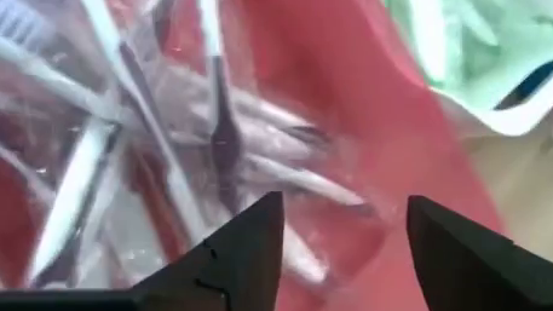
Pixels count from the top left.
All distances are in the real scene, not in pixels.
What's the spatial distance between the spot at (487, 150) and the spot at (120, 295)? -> around 25.9 cm
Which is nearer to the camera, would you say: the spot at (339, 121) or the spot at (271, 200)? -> the spot at (271, 200)
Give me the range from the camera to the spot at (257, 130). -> around 17.5 cm
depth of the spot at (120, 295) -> around 3.7 cm
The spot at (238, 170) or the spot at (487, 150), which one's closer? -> the spot at (238, 170)
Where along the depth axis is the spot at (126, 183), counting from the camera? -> around 16.2 cm
